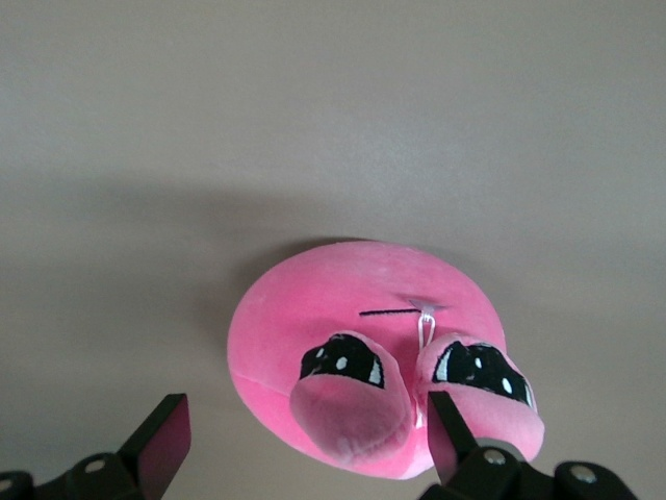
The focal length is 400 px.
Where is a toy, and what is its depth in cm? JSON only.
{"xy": [352, 328], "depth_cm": 21.9}
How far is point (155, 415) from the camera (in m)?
0.130
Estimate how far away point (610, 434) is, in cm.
37.3
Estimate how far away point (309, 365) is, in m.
0.188
